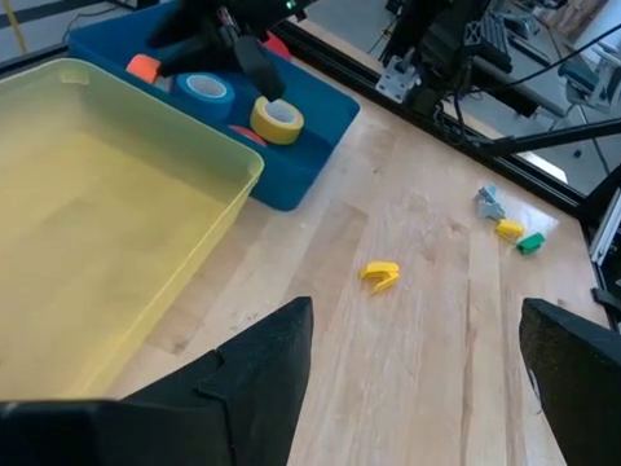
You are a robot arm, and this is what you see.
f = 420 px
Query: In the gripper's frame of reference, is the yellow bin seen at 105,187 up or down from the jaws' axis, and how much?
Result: Down by 2.6 cm.
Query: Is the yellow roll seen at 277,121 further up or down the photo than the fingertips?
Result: Up.
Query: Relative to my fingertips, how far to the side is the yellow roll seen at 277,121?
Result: Left by 12.6 cm.
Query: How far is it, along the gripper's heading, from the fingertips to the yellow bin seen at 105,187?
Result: Roughly 25.4 cm.
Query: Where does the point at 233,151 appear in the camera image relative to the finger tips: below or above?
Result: Above.
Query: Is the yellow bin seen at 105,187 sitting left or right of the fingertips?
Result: Left.
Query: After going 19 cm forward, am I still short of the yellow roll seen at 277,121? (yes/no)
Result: Yes.
